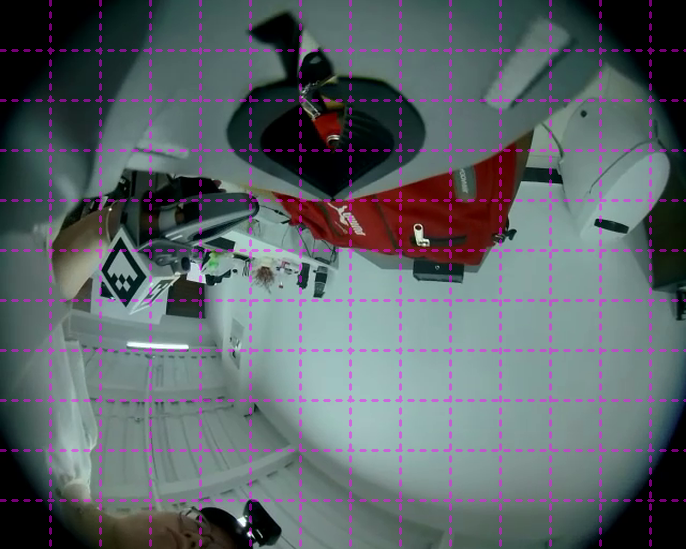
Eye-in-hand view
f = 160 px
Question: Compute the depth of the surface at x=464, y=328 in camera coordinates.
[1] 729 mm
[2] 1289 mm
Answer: 1

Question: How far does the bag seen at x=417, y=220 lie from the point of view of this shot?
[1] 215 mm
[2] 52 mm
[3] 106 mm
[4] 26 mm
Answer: 1

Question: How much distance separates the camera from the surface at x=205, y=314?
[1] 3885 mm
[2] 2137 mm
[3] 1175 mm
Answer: 1

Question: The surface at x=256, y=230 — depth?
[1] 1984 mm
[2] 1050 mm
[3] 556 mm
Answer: 1

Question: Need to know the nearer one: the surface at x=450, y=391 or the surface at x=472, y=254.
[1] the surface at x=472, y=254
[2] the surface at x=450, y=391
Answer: 1

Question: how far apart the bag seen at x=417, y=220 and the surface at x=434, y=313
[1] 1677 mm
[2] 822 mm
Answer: 2

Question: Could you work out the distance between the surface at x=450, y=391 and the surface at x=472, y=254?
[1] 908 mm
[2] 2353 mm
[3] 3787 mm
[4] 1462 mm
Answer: 1

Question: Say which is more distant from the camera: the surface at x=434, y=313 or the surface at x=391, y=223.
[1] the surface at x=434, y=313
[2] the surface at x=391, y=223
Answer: 1

